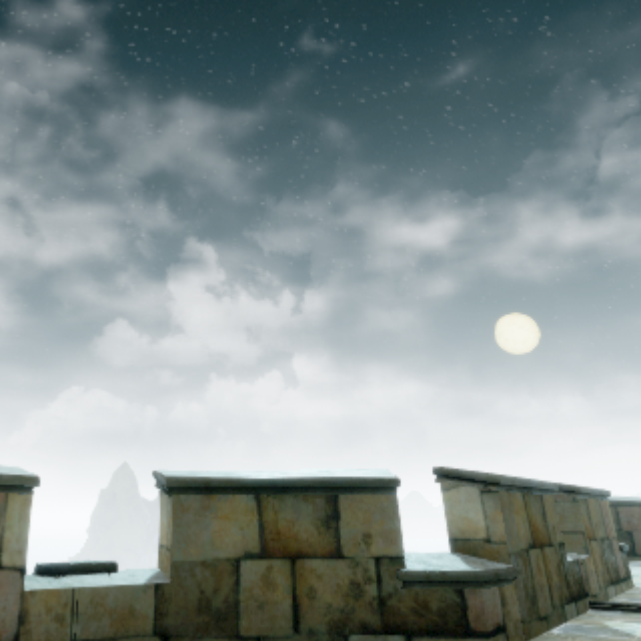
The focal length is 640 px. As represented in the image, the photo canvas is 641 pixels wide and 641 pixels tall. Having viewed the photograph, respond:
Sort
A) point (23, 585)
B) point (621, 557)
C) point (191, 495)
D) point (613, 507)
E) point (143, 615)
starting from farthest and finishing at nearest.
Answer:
point (613, 507), point (621, 557), point (191, 495), point (143, 615), point (23, 585)

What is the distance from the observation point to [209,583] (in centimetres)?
611

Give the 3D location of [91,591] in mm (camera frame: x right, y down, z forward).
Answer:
(-2053, 2361, 5613)

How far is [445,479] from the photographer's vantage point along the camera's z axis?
294 inches

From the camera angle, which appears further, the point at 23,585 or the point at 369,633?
the point at 369,633

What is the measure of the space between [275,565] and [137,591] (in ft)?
4.26

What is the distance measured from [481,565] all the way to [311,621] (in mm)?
1686

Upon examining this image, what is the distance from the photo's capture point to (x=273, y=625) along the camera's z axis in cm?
622

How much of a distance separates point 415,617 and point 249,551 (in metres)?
1.56

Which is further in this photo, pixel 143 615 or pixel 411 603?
pixel 411 603

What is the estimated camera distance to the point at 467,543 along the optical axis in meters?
7.28

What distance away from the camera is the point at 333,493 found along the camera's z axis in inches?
260

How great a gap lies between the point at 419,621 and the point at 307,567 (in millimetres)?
1048

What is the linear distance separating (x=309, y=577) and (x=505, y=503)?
2258 mm

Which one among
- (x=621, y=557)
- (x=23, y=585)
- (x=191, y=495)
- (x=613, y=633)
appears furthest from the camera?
(x=621, y=557)

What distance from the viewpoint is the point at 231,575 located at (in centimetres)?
620

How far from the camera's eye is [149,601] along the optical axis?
586cm

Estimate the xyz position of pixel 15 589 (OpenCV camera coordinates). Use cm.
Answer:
(-257, 224, 521)

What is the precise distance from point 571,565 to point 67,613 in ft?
20.7

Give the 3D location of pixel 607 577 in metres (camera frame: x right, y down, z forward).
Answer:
(3.88, 3.61, 10.75)

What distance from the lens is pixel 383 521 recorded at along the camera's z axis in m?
6.58

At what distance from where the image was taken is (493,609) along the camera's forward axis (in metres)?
6.58

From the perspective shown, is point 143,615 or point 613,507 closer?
point 143,615
